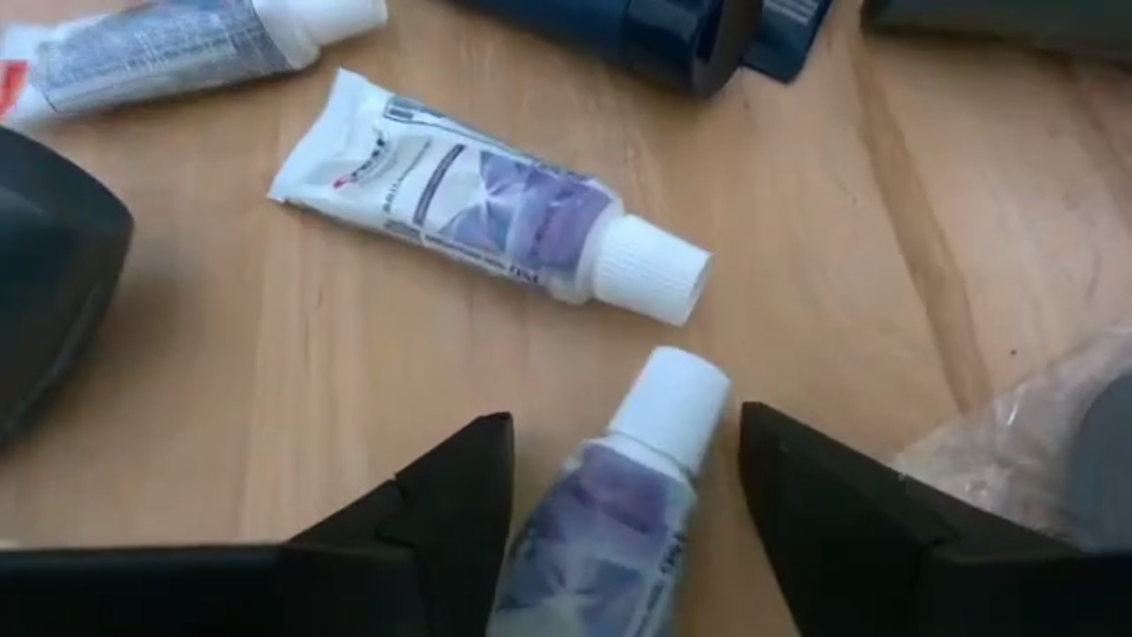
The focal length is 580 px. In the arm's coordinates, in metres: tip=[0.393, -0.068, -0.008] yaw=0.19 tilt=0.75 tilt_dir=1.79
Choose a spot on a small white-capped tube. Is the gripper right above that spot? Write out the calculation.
Small white-capped tube: at (609, 514)
Where the gripper would land: (623, 425)
Error right in the image ≈ -0.004 m
Error up in the image ≈ -0.017 m
Image right, in the arm's axes = (cos(yaw), sin(yaw)) = (cos(0.19), sin(0.19)) = (0.982, 0.189)
Image up, in the arm's axes = (-sin(yaw), cos(yaw)) = (-0.189, 0.982)
Move = error right × image right + error up × image up = -0.004 × (0.982, 0.189) + (-0.017) × (-0.189, 0.982) = (-0.001, -0.017) m
Goal = tip + move = (0.393, -0.068) + (-0.001, -0.017) = (0.392, -0.085) m
Length of the move = √((-0.001)² + (-0.017)²) = 0.017 m
Lined up (within 0.02 m)? 0.017 < 0.02, so yes
